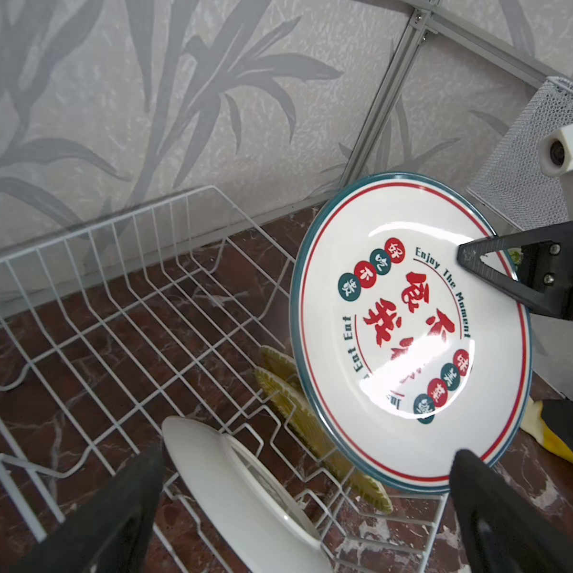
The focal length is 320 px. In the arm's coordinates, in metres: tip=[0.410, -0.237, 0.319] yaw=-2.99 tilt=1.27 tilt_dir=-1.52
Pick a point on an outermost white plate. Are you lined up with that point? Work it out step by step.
Outermost white plate: at (410, 341)
Going straight down, the gripper lands at: (236, 542)
Gap right in the picture ~ 0.095 m
Gap up in the picture ~ 0.102 m
Picture right, in the arm's axes = (cos(yaw), sin(yaw)) = (cos(-2.99), sin(-2.99)) = (-0.989, -0.151)
Picture up, in the arm's axes = (-sin(yaw), cos(yaw)) = (0.151, -0.989)
Move = gap right * picture right + gap up * picture up = 0.095 * (-0.989, -0.151) + 0.102 * (0.151, -0.989) = (-0.079, -0.115) m
Target = tip + move = (0.410, -0.237) + (-0.079, -0.115) = (0.331, -0.352) m
Distance to move = sqrt((-0.079)**2 + (-0.115)**2) = 0.140 m
Lined up (within 0.02 m)? 0.140 >= 0.02, so no
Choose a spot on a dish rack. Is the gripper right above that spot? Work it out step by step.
Dish rack: at (130, 317)
Going straight down, the gripper lands at: (236, 542)
Gap right in the picture ~ -0.153 m
Gap up in the picture ~ 0.245 m
Picture right, in the arm's axes = (cos(yaw), sin(yaw)) = (cos(-2.99), sin(-2.99)) = (-0.989, -0.151)
Picture up, in the arm's axes = (-sin(yaw), cos(yaw)) = (0.151, -0.989)
Move = gap right * picture right + gap up * picture up = -0.153 * (-0.989, -0.151) + 0.245 * (0.151, -0.989) = (0.188, -0.219) m
Target = tip + move = (0.410, -0.237) + (0.188, -0.219) = (0.598, -0.456) m
Distance to move = sqrt(0.188**2 + (-0.219)**2) = 0.289 m
Lined up (within 0.02 m)? 0.289 >= 0.02, so no
